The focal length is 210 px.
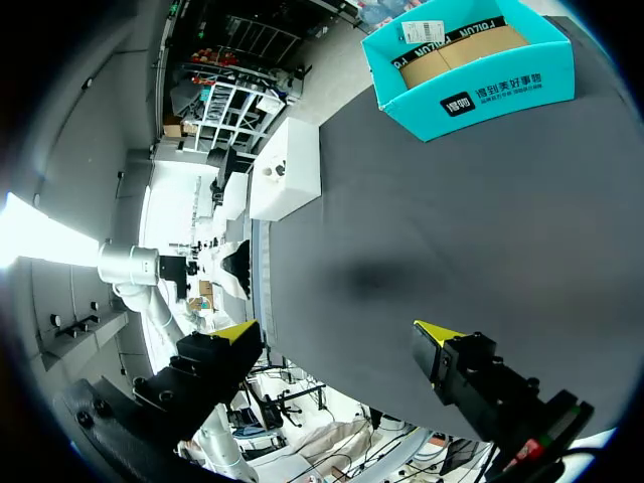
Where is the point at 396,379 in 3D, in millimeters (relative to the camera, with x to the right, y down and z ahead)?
(148, 326, 434)

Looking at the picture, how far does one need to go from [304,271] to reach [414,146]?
56.2 centimetres

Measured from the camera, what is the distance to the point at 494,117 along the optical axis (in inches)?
10.48

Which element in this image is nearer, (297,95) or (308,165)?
(308,165)

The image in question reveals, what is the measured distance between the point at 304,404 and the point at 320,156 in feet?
9.58

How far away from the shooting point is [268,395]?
2.43 meters

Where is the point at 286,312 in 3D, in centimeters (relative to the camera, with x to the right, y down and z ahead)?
(-22.8, 28.9, 89.6)

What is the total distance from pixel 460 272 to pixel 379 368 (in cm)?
32.2

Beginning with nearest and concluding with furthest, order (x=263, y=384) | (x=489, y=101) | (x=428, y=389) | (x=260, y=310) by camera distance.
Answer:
(x=489, y=101)
(x=428, y=389)
(x=260, y=310)
(x=263, y=384)

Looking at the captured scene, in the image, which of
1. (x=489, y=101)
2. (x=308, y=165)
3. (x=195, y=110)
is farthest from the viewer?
(x=195, y=110)

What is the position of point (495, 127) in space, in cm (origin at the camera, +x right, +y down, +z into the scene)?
(30.7, -23.4, 27.2)

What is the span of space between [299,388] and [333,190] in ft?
8.76

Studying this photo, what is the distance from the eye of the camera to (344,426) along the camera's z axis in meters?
1.12

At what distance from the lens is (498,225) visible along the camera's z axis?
0.29m

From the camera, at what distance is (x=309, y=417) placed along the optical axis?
7.073 ft

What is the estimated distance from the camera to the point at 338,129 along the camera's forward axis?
25.62 inches

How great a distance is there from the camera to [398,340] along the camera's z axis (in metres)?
0.44

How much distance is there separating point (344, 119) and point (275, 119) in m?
3.75

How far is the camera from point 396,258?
466 millimetres

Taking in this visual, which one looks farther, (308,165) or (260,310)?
(260,310)

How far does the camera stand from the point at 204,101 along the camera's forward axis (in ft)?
7.76

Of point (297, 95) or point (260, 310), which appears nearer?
point (260, 310)

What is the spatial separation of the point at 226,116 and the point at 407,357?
4.77 metres
